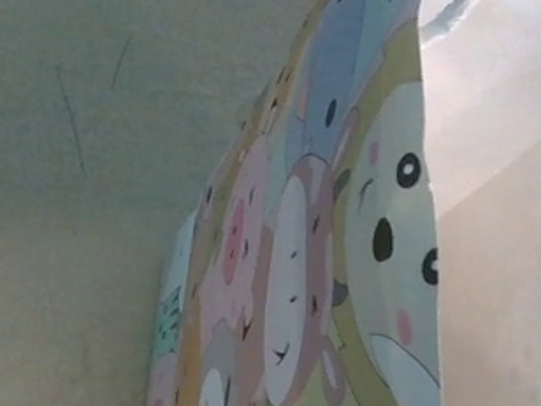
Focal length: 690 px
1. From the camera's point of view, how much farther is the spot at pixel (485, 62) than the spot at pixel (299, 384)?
6.7 cm.
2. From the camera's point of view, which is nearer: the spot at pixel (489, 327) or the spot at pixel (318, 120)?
The spot at pixel (318, 120).
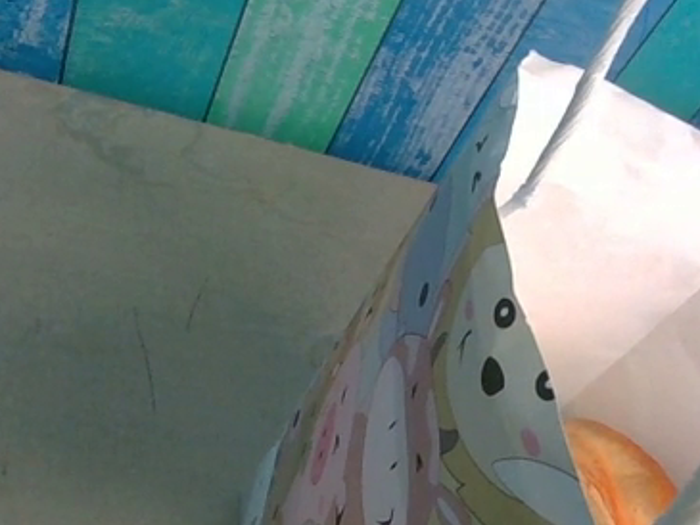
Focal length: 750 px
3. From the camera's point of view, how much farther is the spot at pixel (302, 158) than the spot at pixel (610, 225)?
34.4 cm.
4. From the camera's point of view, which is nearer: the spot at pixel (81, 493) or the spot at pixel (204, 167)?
The spot at pixel (81, 493).
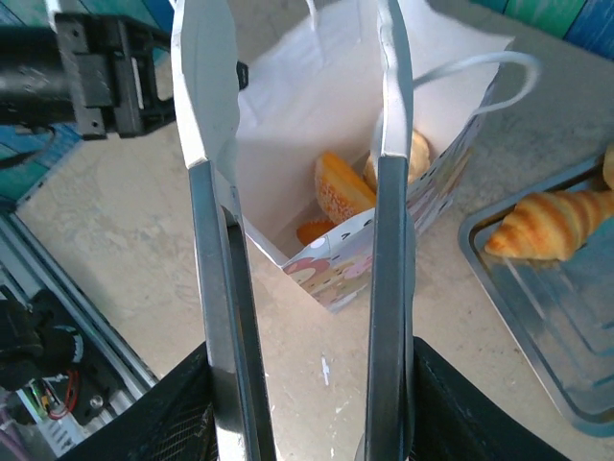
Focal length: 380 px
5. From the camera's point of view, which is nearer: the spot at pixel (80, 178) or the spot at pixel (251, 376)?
The spot at pixel (251, 376).
